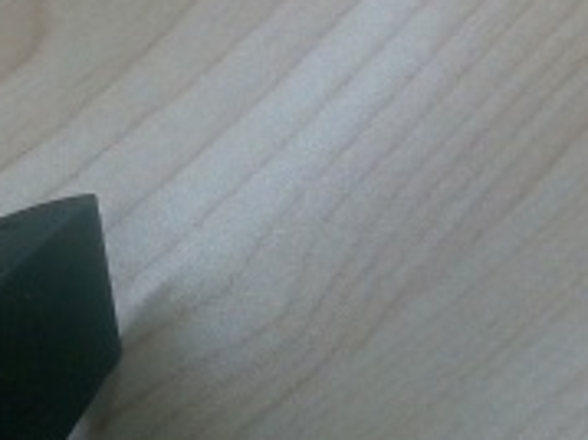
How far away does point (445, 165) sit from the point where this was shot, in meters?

Looks like 0.111 meters.

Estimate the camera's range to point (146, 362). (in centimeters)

Point (146, 362) sits about 10.4 centimeters away.

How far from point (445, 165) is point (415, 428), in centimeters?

The distance is about 4.1 centimeters.

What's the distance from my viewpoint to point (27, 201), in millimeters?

The depth is 118 millimeters.

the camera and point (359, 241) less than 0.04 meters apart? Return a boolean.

false

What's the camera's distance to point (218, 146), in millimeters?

118 millimeters or so.

